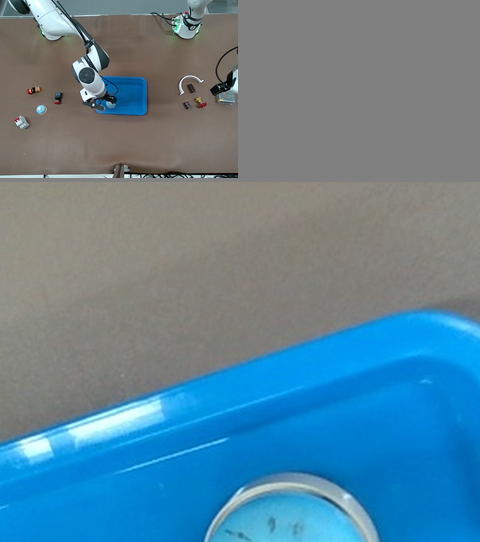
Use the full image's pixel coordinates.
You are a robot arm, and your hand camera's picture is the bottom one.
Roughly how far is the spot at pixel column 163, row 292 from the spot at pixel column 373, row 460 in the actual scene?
~9.9 cm
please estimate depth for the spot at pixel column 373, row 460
~23.4 cm
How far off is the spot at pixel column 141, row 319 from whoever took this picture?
~25.5 cm
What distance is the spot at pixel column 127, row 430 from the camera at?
~22.3 cm
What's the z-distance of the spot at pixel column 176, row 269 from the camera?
~25.0 cm
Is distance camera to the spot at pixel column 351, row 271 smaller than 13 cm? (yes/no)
no
